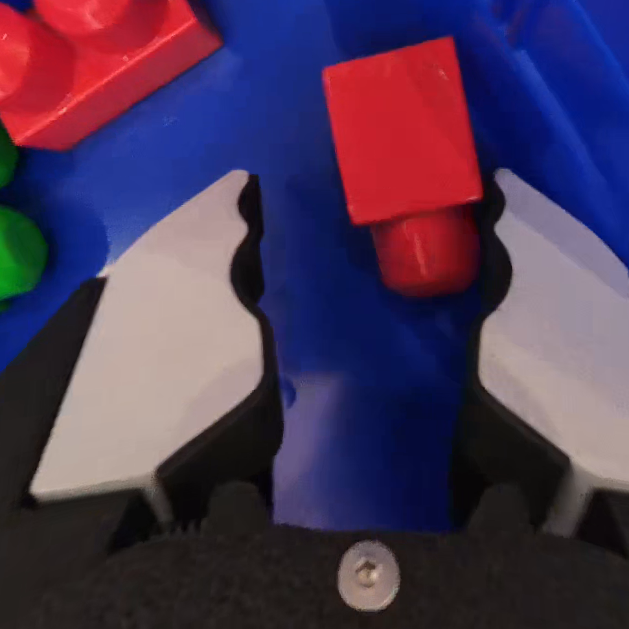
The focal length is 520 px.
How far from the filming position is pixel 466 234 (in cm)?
11.7

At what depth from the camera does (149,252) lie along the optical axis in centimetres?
10.0

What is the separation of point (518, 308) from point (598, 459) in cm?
2.6

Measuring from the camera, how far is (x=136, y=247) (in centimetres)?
10.2

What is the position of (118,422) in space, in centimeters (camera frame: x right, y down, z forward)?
(-2.4, 1.2, 7.5)

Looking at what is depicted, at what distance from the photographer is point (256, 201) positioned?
0.385 ft

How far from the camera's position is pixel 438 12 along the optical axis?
11.6 cm

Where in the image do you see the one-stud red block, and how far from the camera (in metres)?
[401, 136], 0.109 metres

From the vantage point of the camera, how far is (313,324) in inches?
6.31

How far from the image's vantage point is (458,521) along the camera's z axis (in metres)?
0.16

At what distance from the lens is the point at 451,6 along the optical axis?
0.10m

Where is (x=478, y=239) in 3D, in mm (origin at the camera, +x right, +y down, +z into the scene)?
(40, -19, 120)

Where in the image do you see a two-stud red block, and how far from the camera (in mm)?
(78,41), 129 mm
